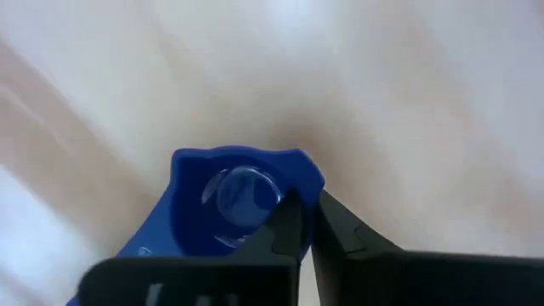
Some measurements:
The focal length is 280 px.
> Distance, pixel <82, 20> to pixel <506, 124>? (in inches) No need to be exact.
Approximately 7 in.
> Distance, pixel <353, 139> to pixel <503, 274>? (in inches) No need to be exact.
Approximately 4 in.
> Distance, pixel <99, 148> to pixel <167, 218>? (in inches) No need to be exact.
Approximately 2 in.
> If I'm looking through this camera, how far away is pixel <167, 218>? (in inches) No need to be exact.
Approximately 4 in.
